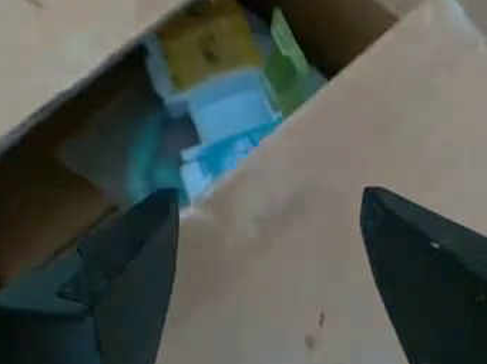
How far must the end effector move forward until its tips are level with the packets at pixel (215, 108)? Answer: I'd say 4.4 in.
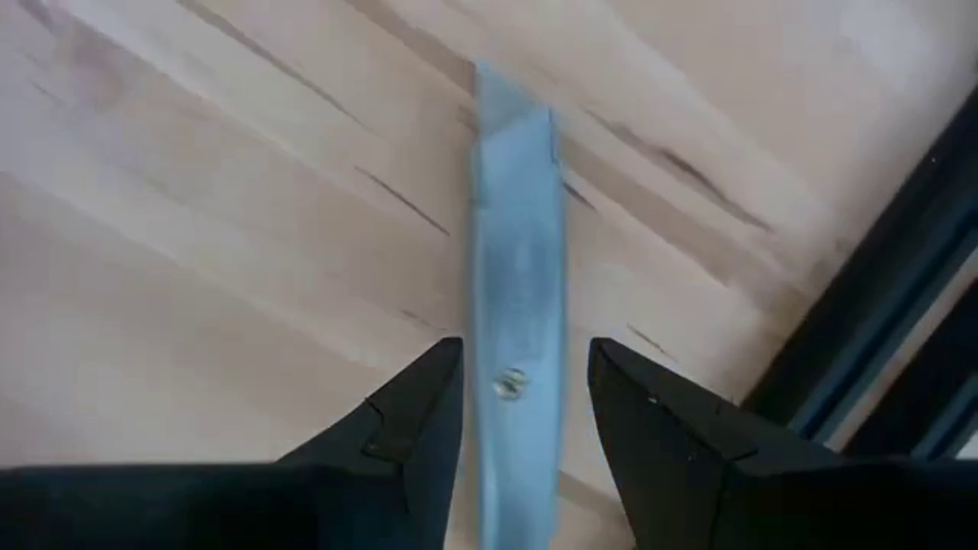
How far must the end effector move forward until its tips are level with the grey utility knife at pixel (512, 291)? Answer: I'd say 1.7 in.
